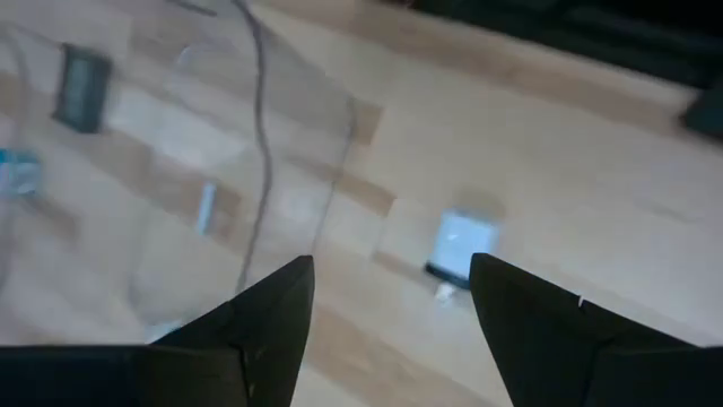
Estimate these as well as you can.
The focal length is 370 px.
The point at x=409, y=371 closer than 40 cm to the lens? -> Yes.
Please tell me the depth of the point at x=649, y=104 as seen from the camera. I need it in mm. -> Approx. 170 mm.
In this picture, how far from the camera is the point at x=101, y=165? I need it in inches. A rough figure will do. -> Approx. 12 in.
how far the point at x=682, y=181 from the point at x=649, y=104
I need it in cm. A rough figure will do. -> Approx. 4 cm.
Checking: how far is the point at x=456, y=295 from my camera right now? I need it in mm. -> Approx. 209 mm.
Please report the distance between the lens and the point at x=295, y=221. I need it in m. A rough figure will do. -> Approx. 0.24 m.
